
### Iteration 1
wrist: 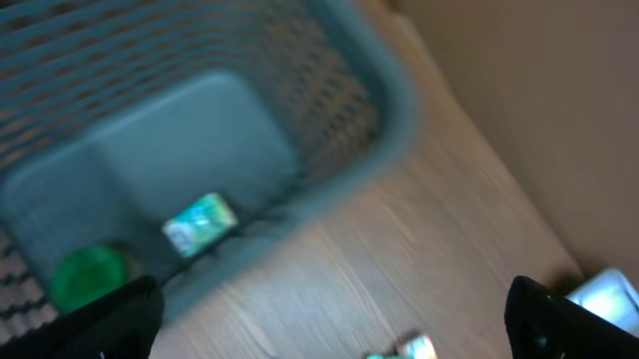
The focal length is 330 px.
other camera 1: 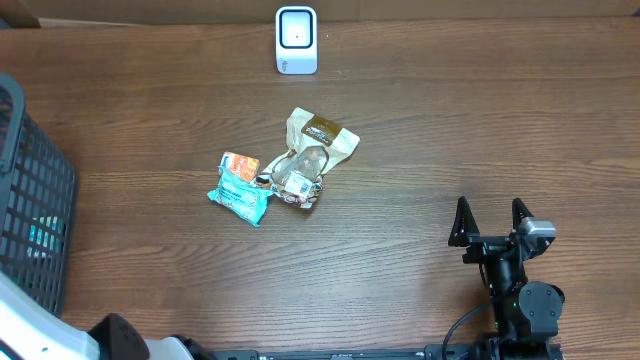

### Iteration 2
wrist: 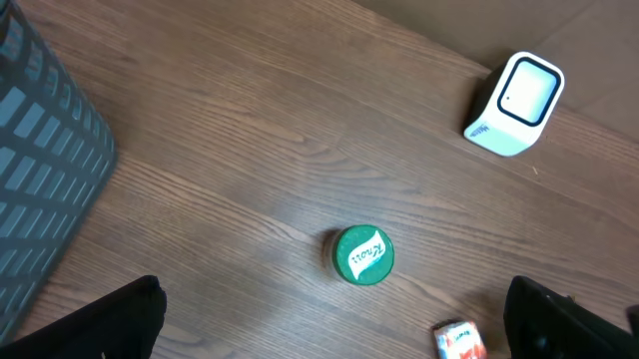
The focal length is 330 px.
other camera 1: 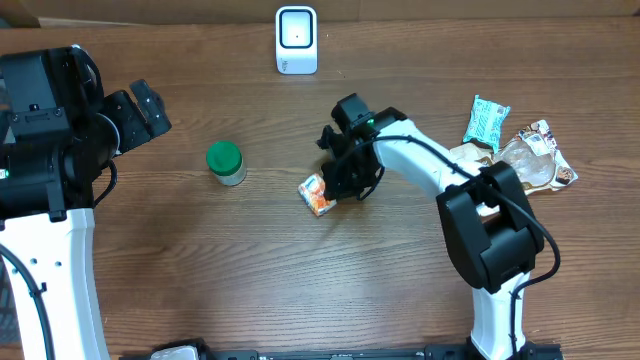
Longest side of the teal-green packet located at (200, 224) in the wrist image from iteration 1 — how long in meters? 0.086 m.
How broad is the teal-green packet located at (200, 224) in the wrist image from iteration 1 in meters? 0.059 m.
